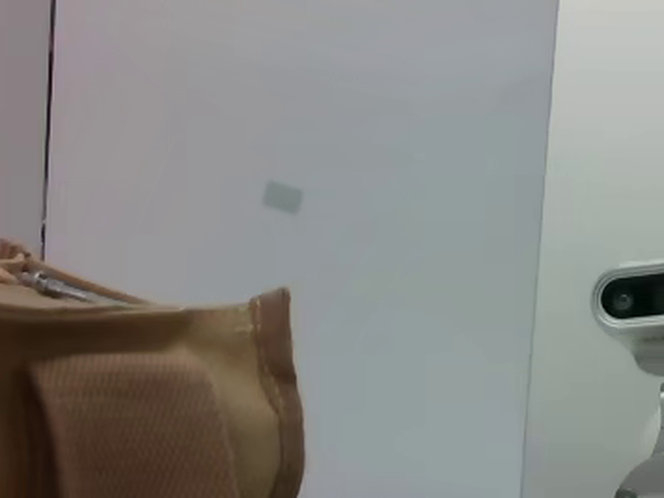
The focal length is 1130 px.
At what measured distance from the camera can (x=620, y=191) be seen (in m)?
2.188

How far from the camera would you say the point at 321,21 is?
871 mm

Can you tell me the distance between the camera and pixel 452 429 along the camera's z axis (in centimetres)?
83.8

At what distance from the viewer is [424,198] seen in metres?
0.849

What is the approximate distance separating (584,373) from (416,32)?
1474mm

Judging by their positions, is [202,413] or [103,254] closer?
[202,413]

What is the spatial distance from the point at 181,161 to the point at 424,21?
8.43 inches

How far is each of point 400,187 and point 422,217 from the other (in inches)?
1.11

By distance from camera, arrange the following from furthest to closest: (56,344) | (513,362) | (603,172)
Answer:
(603,172)
(513,362)
(56,344)

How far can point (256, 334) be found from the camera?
32.3cm

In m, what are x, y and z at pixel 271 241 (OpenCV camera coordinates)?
(-0.046, -0.006, 0.877)

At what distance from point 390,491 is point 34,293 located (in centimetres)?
59.6

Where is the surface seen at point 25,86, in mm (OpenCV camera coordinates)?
(-226, -119, 880)

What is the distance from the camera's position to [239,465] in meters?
0.297

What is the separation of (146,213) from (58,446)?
2.137ft

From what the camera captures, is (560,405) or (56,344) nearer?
(56,344)

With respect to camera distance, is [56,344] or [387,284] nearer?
[56,344]

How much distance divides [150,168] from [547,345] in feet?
4.790

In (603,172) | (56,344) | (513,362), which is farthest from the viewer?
(603,172)

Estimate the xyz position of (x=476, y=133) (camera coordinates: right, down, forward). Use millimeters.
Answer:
(107, -85, 840)

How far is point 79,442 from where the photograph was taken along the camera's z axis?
0.264 m

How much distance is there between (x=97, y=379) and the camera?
0.896ft

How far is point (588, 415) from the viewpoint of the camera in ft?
7.217
